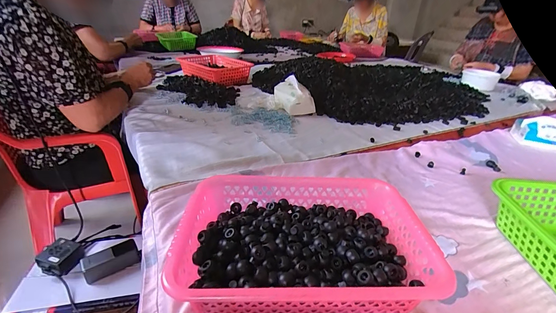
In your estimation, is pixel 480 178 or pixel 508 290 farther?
pixel 480 178

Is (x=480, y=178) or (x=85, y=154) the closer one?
(x=480, y=178)

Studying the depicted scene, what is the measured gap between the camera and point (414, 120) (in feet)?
2.98

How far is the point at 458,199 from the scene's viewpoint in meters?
0.56

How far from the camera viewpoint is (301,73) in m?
1.13

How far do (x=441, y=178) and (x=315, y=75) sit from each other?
24.10 inches

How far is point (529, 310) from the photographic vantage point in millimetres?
355

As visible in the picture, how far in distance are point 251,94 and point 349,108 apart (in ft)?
1.22

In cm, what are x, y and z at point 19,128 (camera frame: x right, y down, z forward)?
(-66.2, -7.1, 74.0)

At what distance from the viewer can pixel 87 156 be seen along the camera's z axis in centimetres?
79.4

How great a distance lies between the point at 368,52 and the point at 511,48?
77.4cm

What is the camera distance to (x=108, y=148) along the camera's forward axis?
2.574 feet

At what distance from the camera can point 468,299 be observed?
36.5 centimetres

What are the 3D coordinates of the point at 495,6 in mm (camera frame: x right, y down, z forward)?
(1061, -729, 1406)

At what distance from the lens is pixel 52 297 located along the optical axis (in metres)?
0.70

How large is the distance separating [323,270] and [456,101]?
0.96m

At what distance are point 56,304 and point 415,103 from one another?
1140mm

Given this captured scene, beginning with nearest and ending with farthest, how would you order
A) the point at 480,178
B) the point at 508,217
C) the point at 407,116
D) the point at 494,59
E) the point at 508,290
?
the point at 508,290, the point at 508,217, the point at 480,178, the point at 407,116, the point at 494,59

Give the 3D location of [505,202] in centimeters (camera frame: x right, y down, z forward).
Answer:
(35.6, 7.3, 45.1)

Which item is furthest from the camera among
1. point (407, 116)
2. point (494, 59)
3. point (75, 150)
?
point (494, 59)

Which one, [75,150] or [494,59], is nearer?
[75,150]

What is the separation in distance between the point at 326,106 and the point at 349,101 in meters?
0.07

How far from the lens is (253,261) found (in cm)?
34.1
